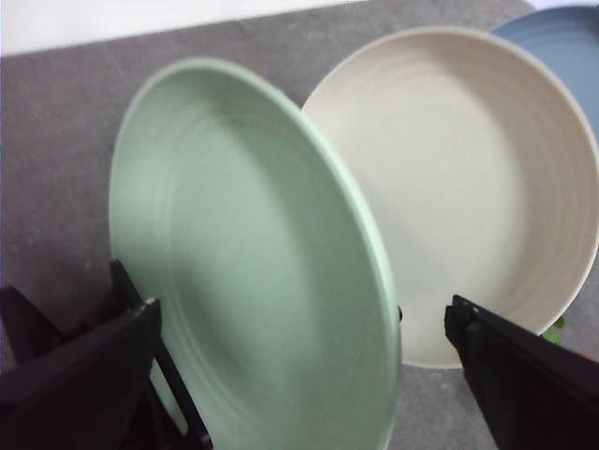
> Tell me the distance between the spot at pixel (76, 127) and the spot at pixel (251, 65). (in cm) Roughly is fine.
20 centimeters
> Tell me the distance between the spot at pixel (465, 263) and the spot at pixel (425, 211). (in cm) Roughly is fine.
4 centimeters
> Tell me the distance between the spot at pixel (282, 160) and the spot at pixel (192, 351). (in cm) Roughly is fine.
14 centimeters
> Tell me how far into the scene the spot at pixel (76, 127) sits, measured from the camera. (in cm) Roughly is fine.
37 centimeters
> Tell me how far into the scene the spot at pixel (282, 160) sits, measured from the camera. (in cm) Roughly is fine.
17 centimeters
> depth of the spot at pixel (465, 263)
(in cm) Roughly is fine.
26 centimeters
